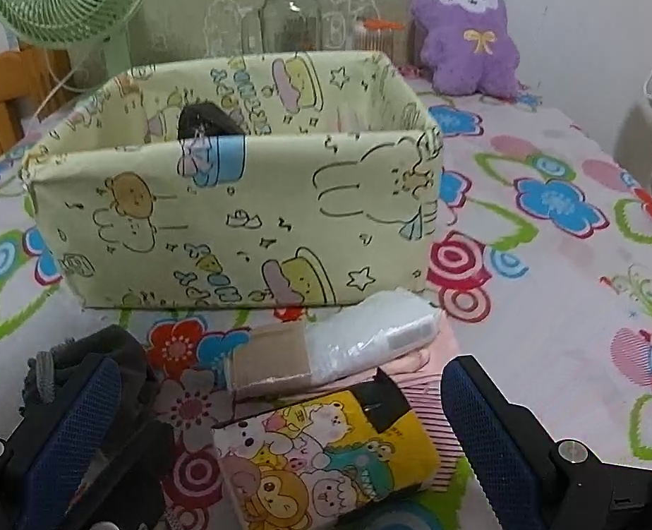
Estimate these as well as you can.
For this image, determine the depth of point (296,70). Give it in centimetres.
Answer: approximately 27.9 centimetres
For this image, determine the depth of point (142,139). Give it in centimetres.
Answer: approximately 29.1 centimetres
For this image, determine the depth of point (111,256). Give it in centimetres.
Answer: approximately 19.1 centimetres
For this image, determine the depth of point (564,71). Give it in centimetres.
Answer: approximately 61.0 centimetres
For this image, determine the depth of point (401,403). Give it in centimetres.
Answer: approximately 15.7 centimetres
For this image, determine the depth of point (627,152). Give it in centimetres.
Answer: approximately 70.4 centimetres
